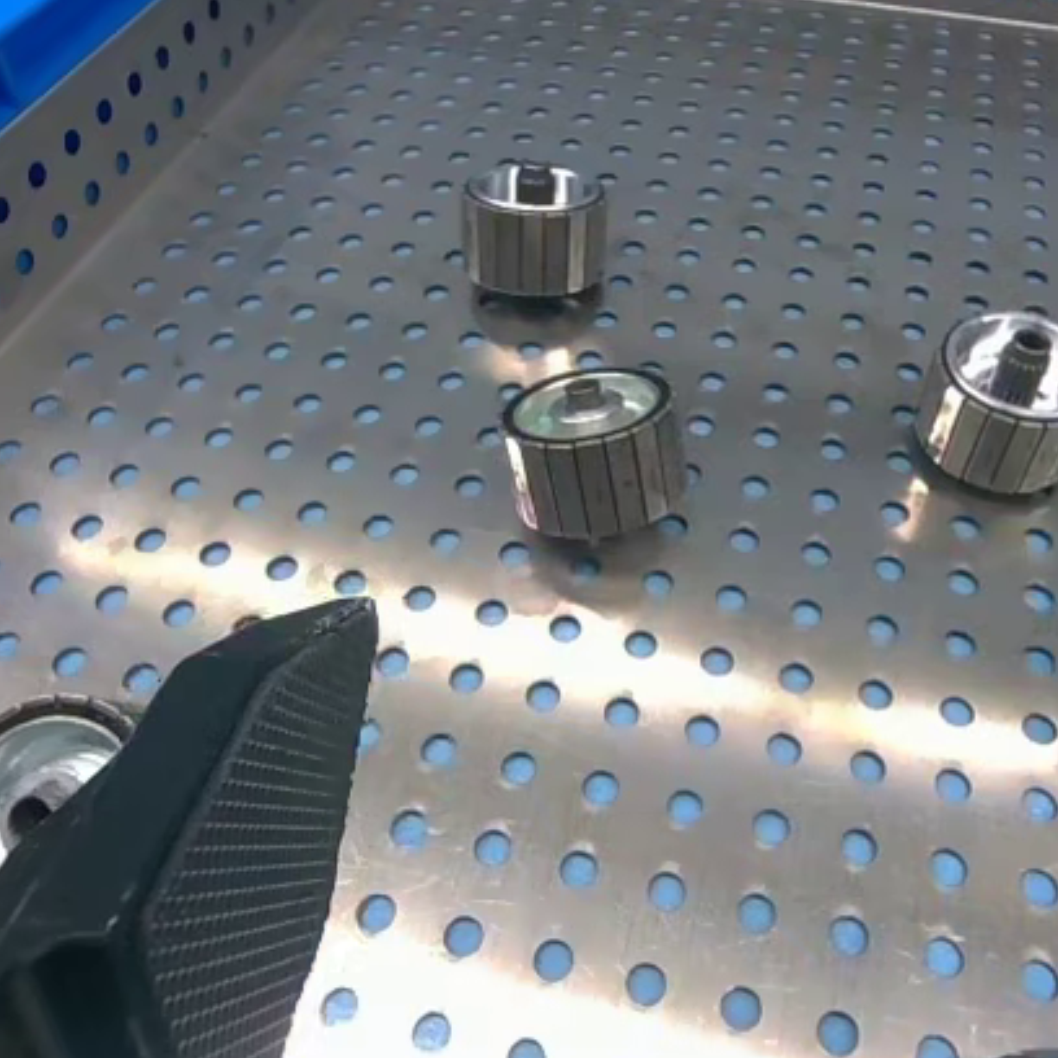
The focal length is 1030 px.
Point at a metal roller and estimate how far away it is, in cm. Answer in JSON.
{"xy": [532, 219], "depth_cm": 26.6}
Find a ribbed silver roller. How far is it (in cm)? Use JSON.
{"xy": [592, 436], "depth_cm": 21.1}
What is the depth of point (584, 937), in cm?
18.3
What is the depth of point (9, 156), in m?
0.263
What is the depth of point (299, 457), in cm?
25.8
